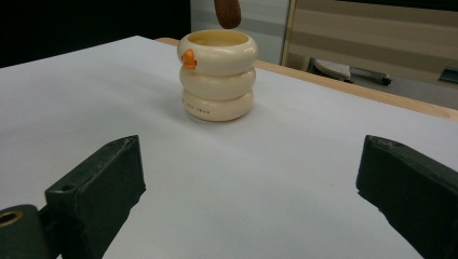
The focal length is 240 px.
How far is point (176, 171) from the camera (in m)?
0.24
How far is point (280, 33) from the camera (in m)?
1.44
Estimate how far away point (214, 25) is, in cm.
165.3
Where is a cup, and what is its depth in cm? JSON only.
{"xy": [216, 52], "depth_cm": 25.9}
